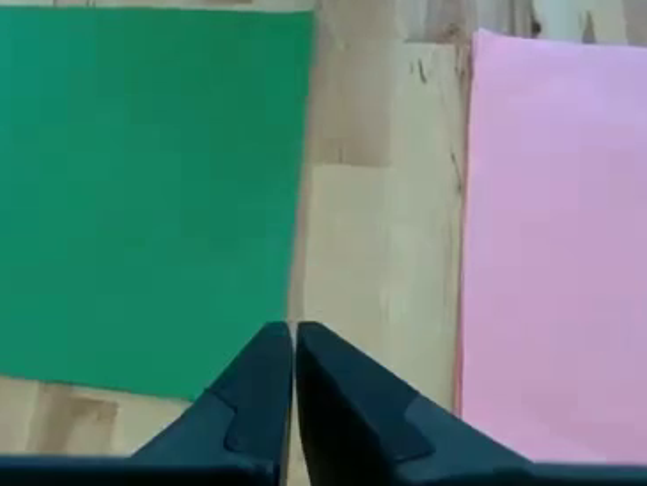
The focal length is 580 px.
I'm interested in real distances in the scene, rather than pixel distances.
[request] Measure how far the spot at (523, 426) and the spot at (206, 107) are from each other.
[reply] 0.236 metres
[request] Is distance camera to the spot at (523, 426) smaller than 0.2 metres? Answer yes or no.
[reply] No
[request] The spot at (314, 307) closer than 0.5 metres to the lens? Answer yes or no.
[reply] Yes
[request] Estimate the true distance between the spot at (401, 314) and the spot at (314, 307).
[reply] 0.043 metres
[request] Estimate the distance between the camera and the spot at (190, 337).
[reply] 0.287 metres
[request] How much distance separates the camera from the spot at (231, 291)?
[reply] 0.296 metres
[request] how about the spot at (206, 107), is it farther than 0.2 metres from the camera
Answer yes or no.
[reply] Yes
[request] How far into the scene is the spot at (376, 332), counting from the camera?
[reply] 0.292 metres
